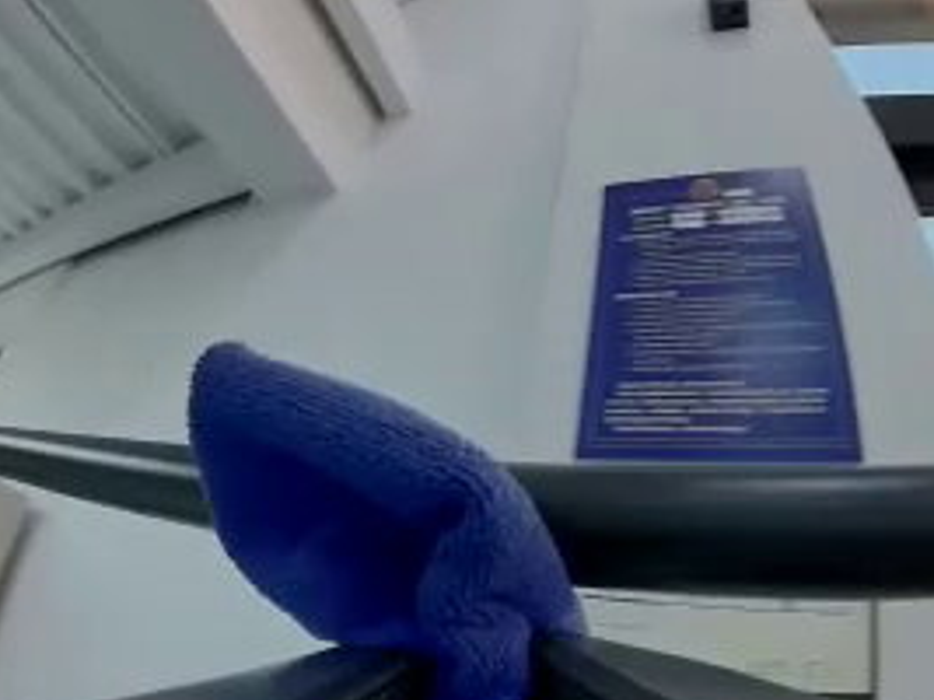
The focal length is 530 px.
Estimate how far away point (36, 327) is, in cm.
146.2
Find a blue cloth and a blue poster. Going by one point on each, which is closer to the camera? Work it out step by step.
Blue cloth: pixel (376, 519), depth ≈ 9.8 cm
Blue poster: pixel (711, 320), depth ≈ 58.1 cm
Compare the depths: 9.8 < 58.1
Closer: blue cloth
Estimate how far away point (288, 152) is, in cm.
101.4
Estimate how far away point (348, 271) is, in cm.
91.4
